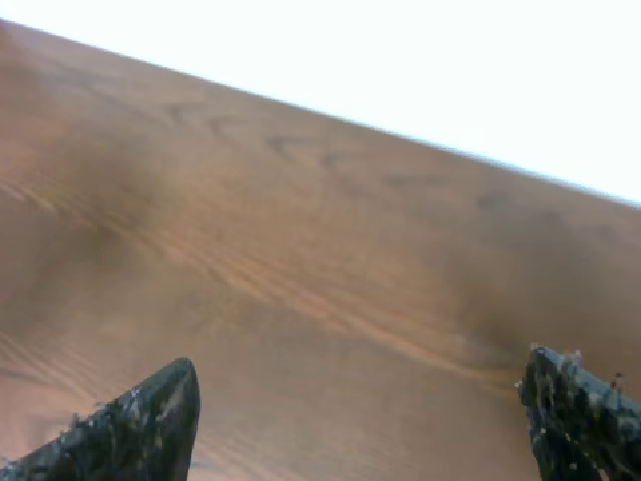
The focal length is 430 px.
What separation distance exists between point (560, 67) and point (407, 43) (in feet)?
0.640

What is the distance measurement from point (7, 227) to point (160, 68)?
0.383 meters

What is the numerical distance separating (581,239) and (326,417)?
1.356 feet

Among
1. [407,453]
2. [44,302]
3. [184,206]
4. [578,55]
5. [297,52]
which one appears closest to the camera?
[407,453]

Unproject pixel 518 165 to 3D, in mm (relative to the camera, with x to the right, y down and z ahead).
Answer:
(300, -114, 633)

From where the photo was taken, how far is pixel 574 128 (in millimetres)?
552

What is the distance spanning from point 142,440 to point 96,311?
1.694 feet

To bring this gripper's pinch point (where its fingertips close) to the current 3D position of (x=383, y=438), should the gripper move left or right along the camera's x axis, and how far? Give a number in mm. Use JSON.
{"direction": "right", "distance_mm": 59}

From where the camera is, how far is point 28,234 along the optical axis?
60.1 cm

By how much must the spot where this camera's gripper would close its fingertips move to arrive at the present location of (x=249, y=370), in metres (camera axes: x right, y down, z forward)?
(-0.084, 0.109, 0.390)

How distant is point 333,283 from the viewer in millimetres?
543

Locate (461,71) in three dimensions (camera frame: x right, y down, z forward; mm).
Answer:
(190, -227, 567)

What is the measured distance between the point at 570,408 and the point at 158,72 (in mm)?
873

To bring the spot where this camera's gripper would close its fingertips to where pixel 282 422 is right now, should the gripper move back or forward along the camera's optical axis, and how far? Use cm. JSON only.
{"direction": "forward", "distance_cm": 35.7}

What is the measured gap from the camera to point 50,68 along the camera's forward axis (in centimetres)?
81.9

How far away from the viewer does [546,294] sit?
523mm

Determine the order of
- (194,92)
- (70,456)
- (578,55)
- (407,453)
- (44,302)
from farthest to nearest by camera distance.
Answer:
(194,92), (44,302), (578,55), (407,453), (70,456)

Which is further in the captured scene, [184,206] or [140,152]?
[140,152]

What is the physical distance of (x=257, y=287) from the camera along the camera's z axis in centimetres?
54.4

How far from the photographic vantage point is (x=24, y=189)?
64.9 cm

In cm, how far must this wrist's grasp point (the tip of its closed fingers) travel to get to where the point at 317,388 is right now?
39.6

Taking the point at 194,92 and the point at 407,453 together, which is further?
the point at 194,92

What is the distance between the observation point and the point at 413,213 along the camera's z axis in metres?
0.603

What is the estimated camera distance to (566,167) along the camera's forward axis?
1.968 ft

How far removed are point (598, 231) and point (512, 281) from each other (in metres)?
0.161

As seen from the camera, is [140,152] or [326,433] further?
[140,152]

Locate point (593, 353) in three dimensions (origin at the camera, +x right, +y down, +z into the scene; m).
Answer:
(0.316, 0.131, 0.478)
